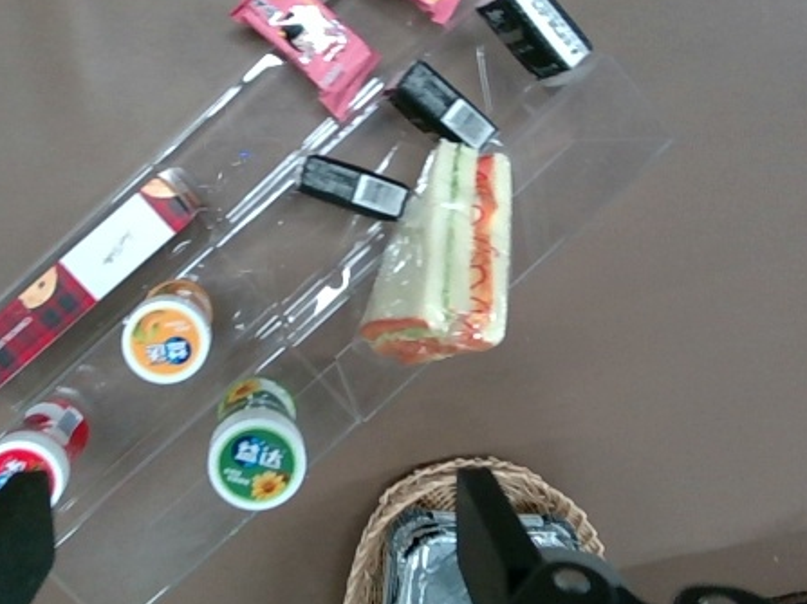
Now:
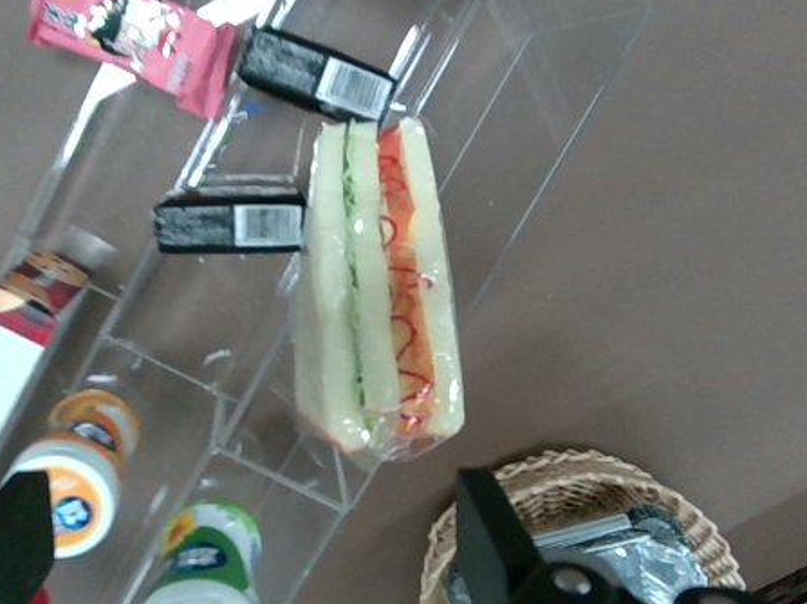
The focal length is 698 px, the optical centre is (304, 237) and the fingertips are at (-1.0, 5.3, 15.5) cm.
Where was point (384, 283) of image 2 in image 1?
[469, 244]
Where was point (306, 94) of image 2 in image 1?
[434, 116]
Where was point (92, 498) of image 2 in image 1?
[195, 344]
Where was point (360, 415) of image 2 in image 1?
[444, 311]
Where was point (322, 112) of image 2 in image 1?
[439, 132]
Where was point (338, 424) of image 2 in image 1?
[429, 311]
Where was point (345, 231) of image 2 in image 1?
[449, 206]
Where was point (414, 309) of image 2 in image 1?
[487, 264]
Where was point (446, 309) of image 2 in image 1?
[505, 273]
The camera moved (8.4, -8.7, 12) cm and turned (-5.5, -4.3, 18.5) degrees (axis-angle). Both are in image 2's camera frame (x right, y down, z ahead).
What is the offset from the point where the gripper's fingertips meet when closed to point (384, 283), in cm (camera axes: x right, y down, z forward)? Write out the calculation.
Match in image 1: (469, 244)
Lens distortion: small
Corrected for the turn = (469, 244) rotated by (5.5, 4.3, -18.5) degrees = (509, 115)
Parallax in y = 115 - 283 = -168 px
Pixels from centre = 115 - 237 = -122 px
Depth = (focal length * move down - pixels from centre * move ahead) / parallax = (698 * (-8.7) - (-122) * 12) / (-168) = (-6072.6 - (-1464)) / (-168) = -4608.6 / (-168) = 27.4 cm
Right of the camera = (x - centre x) * depth / focal length = (384 - 304) * 27.4 / 698 = 3.1 cm
Down from the camera = (y - centre y) * depth / focal length = (283 - 237) * 27.4 / 698 = 1.8 cm
Offset = (right, down, depth) - fingertips = (3.1, 1.8, 27.4) - (-1.0, 5.3, 15.5) = (4.1, -3.5, 11.9) cm
Is that point where the fingertips would close? no
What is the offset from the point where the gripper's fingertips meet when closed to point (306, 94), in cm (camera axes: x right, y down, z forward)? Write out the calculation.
Match in image 1: (434, 116)
Lens distortion: small
Corrected for the turn = (434, 116) rotated by (5.5, 4.3, -18.5) degrees = (434, -1)
Parallax in x = 434 - 306 = 128 px
Pixels from centre = 434 - 304 = 130 px
Depth = (focal length * move right - pixels from centre * move ahead) / parallax = (698 * 8.4 - 130 * 12) / 128 = (5863.2 - 1560) / 128 = 4303.2 / 128 = 33.6 cm
Right of the camera = (x - centre x) * depth / focal length = (306 - 304) * 33.6 / 698 = 0.1 cm
Down from the camera = (y - centre y) * depth / focal length = (94 - 237) * 33.6 / 698 = -6.9 cm
Offset = (right, down, depth) - fingertips = (0.1, -6.9, 33.6) - (-1.0, 5.3, 15.5) = (1.1, -12.2, 18.1) cm
Is that point where the fingertips would close? no
